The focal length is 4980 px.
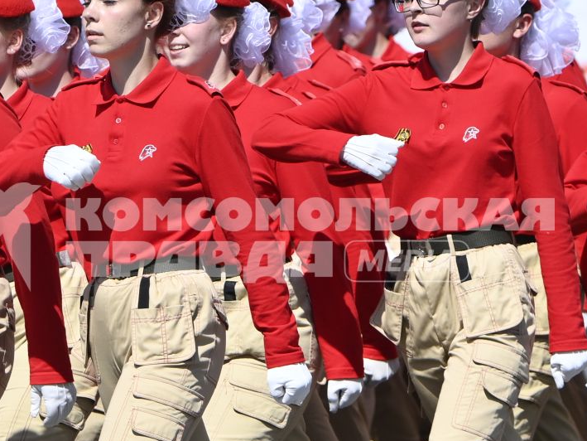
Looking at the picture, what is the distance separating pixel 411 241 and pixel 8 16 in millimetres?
2083

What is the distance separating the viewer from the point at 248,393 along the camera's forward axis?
15310mm

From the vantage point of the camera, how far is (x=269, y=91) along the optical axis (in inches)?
669

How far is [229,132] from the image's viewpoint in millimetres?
14031

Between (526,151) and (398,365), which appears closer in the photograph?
(526,151)

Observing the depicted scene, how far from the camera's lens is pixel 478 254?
1484 centimetres

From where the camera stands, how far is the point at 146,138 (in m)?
14.0

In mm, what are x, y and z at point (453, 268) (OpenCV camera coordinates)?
(476, 144, 14834)

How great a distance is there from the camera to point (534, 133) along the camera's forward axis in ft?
49.1

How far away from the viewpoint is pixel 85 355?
654 inches

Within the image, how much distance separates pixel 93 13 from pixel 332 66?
5418mm

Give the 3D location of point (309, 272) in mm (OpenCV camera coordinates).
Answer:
(50, 166, 15946)

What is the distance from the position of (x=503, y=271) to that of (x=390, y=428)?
268 inches

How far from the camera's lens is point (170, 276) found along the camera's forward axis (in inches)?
545

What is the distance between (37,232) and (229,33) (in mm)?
2949

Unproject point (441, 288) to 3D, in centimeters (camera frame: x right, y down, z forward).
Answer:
(44, 20, 1487)

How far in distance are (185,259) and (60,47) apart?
16.2 feet

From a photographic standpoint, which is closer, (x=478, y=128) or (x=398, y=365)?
(x=478, y=128)

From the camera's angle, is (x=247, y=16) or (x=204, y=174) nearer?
(x=204, y=174)

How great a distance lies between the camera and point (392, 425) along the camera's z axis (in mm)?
21566

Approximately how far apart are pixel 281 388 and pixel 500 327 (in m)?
1.05
